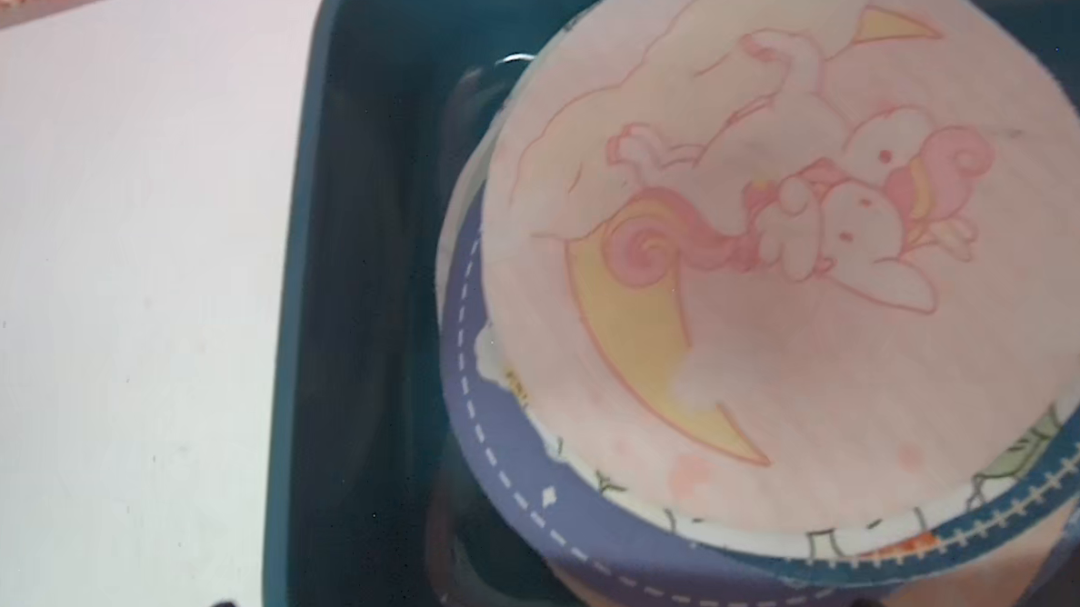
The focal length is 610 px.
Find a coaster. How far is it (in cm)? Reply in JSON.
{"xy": [798, 217], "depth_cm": 18.3}
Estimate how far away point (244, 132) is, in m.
0.295
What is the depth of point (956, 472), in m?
0.158
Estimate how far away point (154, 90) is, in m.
0.315
